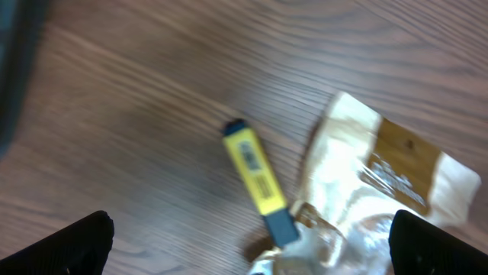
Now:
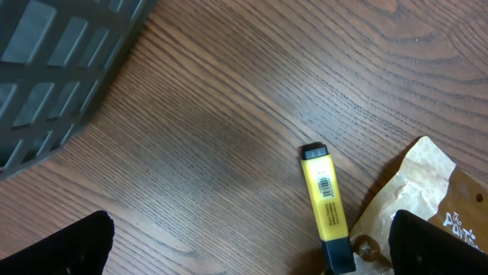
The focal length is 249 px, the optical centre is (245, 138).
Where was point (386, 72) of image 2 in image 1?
[291, 36]
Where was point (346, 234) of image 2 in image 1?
[282, 205]
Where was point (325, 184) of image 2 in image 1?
[251, 158]
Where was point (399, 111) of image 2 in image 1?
[313, 73]
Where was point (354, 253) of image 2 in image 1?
[298, 222]
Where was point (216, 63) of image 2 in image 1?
[122, 59]
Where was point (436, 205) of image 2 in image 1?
[363, 158]
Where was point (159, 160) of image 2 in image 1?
[89, 166]
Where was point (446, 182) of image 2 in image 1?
[370, 134]
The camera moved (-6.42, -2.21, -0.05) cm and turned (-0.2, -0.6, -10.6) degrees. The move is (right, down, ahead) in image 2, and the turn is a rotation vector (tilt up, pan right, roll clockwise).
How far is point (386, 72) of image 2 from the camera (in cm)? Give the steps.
Same point in image 1: (291, 36)
Lens distortion: small
Without the rotation = (291, 36) rotated by (0.2, 0.6, 10.6) degrees = (312, 45)
Parallax in x = 312 - 386 = -74 px
Pixels from centre = 312 - 245 = 67 px
Depth = (focal length × move right - pixels from centre × move ahead) / parallax = (249 × (-6.42) - 67 × (-0.05)) / (-74) = (-1598.58 - (-3.35)) / (-74) = -1595.23 / (-74) = 21.6 cm
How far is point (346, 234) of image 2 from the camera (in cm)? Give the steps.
Same point in image 1: (282, 205)
Lens distortion: small
Without the rotation = (282, 205) rotated by (0.2, 0.6, 10.6) degrees = (272, 210)
Parallax in x = 272 - 346 = -74 px
Pixels from centre = 272 - 245 = 27 px
Depth = (focal length × move right - pixels from centre × move ahead) / parallax = (249 × (-6.42) - 27 × (-0.05)) / (-74) = (-1598.58 - (-1.35)) / (-74) = -1597.23 / (-74) = 21.6 cm
